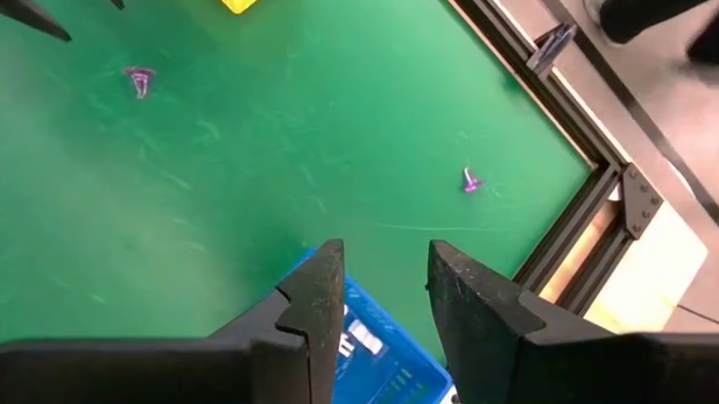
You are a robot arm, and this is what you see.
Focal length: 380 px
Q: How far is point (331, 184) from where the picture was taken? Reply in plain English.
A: Relative to the camera, point (331, 184) sits at a depth of 33.3 cm.
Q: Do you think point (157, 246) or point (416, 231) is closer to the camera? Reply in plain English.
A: For point (157, 246) versus point (416, 231), closer to the camera is point (157, 246).
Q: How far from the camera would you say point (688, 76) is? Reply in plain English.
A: From the lens, point (688, 76) is about 154.8 cm away.
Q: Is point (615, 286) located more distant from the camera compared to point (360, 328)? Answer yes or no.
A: Yes.
